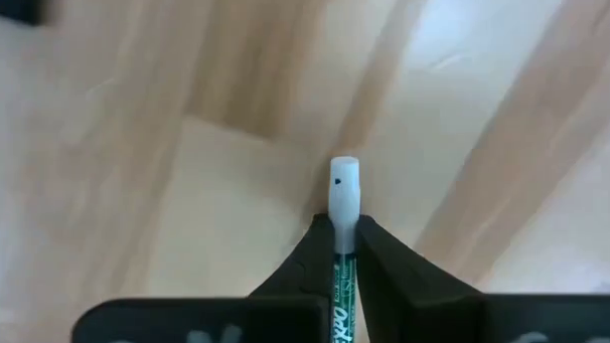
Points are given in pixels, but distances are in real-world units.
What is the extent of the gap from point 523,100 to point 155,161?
0.362ft

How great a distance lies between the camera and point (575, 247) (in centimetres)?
12.3

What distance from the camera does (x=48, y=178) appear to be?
95 millimetres

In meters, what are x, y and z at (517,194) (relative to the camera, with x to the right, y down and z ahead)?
(0.073, 0.008, 0.110)

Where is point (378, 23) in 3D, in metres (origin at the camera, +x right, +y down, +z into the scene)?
(0.019, -0.038, 0.084)

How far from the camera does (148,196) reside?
0.100m

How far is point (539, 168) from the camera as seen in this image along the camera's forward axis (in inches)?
4.18

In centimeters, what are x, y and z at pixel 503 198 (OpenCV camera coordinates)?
(6.8, 0.9, 11.0)

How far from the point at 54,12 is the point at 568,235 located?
17.5cm

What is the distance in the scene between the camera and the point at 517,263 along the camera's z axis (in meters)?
0.124

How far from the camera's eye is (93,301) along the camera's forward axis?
0.380 ft

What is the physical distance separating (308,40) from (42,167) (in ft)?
0.272

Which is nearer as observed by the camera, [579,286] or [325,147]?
[325,147]

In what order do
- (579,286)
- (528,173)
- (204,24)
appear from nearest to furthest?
(204,24), (528,173), (579,286)

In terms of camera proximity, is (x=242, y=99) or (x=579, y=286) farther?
(x=579, y=286)

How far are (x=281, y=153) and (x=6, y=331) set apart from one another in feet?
0.393

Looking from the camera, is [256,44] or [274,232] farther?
[274,232]

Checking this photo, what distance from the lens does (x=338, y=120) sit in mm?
94

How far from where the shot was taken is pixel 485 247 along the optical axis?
4.68 inches

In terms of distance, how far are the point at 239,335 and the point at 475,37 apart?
92 mm

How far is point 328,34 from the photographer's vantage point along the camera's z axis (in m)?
0.084

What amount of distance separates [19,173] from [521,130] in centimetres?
15.0

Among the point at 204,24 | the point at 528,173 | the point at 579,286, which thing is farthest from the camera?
the point at 579,286
